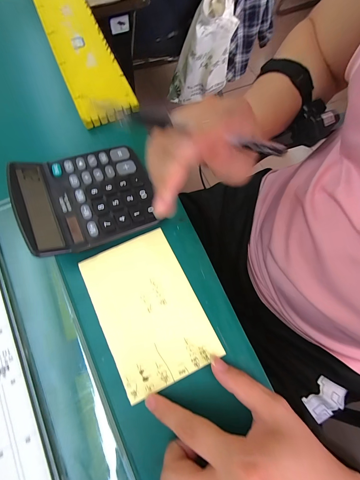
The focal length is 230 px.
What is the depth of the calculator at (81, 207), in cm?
26.0
